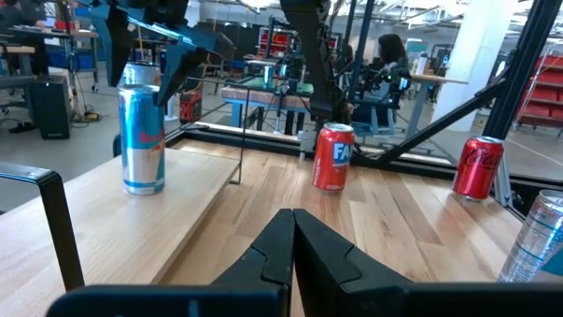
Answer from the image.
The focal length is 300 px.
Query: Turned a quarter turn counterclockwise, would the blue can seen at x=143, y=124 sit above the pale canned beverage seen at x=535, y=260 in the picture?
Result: no
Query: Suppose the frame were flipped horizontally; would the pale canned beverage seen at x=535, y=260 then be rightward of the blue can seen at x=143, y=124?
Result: no
